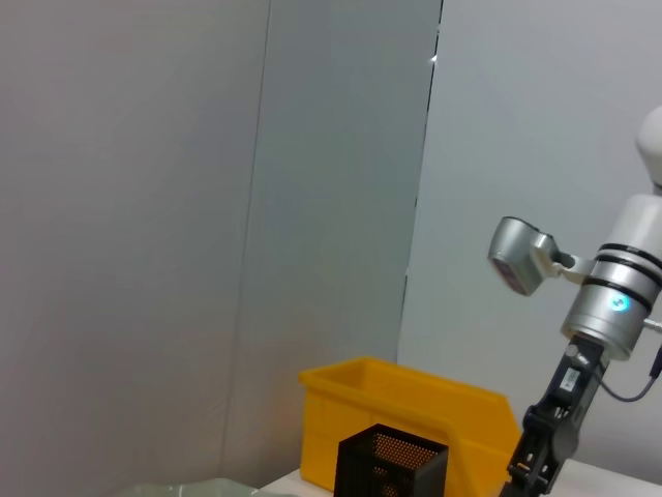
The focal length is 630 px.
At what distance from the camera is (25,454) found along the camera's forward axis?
465mm

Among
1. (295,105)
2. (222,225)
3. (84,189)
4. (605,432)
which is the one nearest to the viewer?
(84,189)

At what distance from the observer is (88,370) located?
501mm

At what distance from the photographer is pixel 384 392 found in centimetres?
75.5

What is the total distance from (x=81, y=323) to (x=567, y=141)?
69.2 cm

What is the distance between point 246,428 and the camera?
68.4 centimetres

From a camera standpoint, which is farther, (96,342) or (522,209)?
(522,209)

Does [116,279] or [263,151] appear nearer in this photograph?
[116,279]

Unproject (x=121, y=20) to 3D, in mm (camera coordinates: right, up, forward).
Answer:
(-153, 175, 482)

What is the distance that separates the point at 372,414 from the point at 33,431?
12.06 inches

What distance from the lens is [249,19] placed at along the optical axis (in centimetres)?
60.3

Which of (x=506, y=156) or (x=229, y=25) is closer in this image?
(x=229, y=25)

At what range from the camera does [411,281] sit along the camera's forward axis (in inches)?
38.89

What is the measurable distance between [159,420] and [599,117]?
27.13 inches

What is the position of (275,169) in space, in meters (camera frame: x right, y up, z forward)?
(-0.051, 0.087, 0.666)

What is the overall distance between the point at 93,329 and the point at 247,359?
0.675 feet

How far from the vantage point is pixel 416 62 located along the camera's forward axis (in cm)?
91.3

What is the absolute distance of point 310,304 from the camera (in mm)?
762

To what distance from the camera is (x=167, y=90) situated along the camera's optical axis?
0.528 metres

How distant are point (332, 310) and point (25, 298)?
0.425 meters

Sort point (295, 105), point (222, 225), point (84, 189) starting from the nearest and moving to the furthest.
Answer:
point (84, 189) → point (222, 225) → point (295, 105)

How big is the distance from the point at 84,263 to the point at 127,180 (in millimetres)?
74

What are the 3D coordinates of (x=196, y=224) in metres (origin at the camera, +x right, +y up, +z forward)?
(-0.117, 0.025, 0.577)
